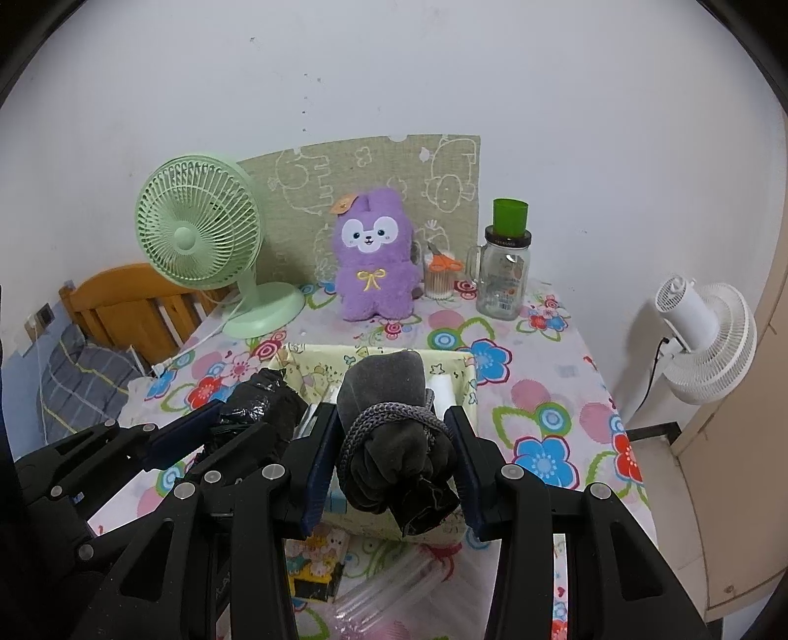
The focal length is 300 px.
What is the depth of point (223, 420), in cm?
13.3
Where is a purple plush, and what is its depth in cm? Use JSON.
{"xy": [378, 276], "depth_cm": 45.4}
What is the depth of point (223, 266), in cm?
37.2
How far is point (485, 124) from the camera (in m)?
0.39
